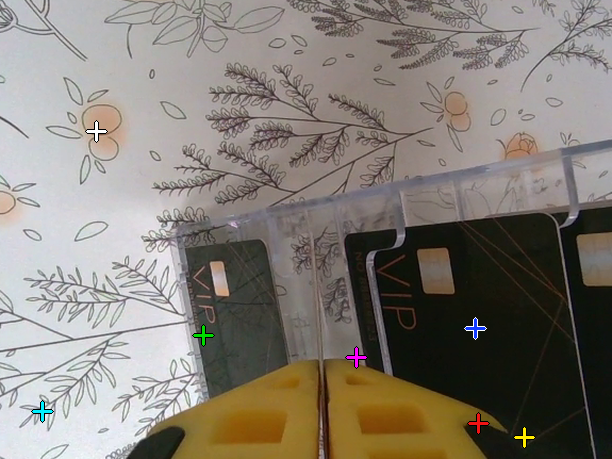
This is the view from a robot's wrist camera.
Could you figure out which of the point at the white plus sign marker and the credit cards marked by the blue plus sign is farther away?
The point at the white plus sign marker.
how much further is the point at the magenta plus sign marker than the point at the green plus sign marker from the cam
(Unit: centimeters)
Around 2.4 cm.
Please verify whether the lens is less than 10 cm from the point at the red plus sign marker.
Yes.
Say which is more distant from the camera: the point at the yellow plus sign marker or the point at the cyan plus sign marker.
The point at the cyan plus sign marker.
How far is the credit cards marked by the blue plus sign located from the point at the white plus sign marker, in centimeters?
Around 13.6 cm.
